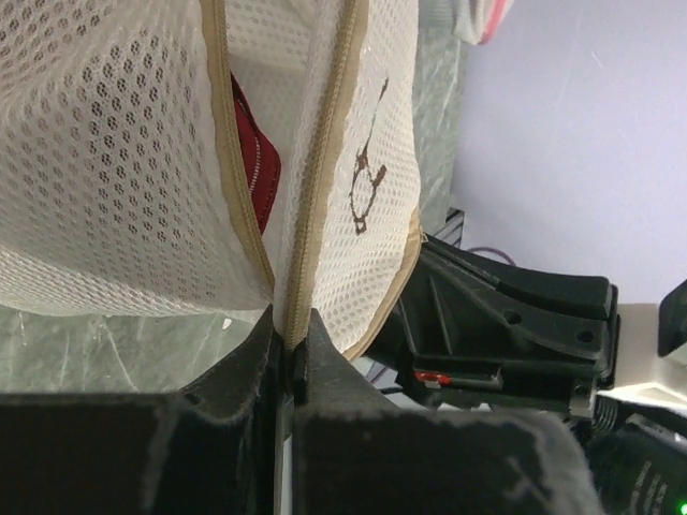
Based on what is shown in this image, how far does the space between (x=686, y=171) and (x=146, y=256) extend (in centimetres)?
62.7

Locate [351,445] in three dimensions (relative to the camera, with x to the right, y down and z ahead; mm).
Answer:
(1, 13, 32)

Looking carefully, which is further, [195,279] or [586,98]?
[586,98]

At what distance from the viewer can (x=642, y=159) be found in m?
0.576

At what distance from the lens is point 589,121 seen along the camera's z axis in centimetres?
59.2

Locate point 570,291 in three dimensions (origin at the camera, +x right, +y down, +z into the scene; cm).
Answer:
(11.7, 1.8, 24.6)

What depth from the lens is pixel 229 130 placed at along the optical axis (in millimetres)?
112

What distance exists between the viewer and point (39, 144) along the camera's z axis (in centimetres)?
12.0

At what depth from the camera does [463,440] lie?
0.108 feet

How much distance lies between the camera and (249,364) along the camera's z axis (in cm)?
9.2

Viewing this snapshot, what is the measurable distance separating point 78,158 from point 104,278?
0.135 feet

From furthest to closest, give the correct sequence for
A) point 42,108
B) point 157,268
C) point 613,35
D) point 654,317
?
1. point 613,35
2. point 654,317
3. point 157,268
4. point 42,108

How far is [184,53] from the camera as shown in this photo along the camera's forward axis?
10.8 cm

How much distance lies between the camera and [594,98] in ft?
1.901

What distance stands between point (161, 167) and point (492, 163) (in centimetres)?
63.7

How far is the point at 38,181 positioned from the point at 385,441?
134 millimetres

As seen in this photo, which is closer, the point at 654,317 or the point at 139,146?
the point at 139,146
